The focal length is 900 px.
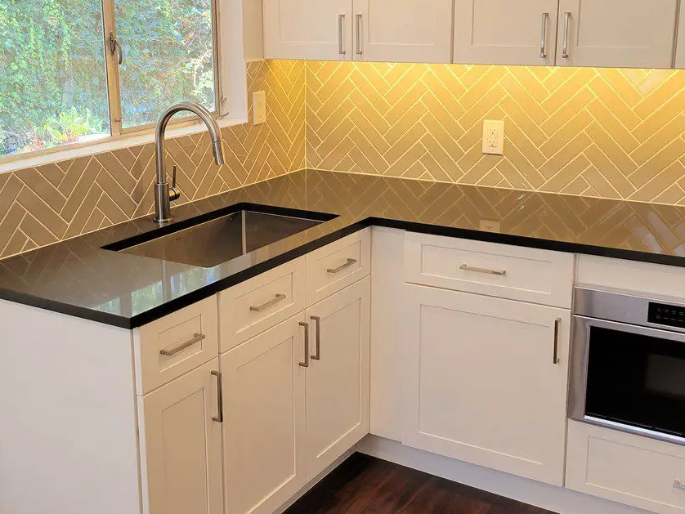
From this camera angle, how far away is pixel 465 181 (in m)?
3.37

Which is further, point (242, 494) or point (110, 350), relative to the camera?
point (242, 494)

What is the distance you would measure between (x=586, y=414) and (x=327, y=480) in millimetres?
900

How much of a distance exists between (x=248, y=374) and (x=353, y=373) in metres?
0.61

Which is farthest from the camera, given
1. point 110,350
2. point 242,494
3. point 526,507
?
point 526,507

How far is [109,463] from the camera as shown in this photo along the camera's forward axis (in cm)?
215

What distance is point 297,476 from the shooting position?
276 centimetres

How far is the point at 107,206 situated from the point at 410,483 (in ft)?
4.51

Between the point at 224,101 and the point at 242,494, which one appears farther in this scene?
the point at 224,101

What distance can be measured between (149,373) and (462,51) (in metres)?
1.55

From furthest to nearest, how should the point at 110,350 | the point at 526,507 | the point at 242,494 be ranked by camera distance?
the point at 526,507, the point at 242,494, the point at 110,350

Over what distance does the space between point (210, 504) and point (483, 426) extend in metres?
0.97

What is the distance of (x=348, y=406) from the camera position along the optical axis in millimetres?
2984

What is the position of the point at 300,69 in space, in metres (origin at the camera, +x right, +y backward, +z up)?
(-0.17, -3.54, 0.75)

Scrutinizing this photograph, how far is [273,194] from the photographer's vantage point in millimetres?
3223

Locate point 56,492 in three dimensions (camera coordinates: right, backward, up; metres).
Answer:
(-0.74, -2.29, -0.61)

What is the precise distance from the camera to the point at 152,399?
2.08m

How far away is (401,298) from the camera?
2.94 m

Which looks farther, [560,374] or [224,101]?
[224,101]

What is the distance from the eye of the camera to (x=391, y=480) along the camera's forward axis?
309 centimetres

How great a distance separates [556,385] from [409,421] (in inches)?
21.2

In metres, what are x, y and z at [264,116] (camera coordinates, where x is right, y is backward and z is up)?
(-0.30, -3.37, 0.53)

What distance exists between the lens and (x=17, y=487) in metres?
2.36
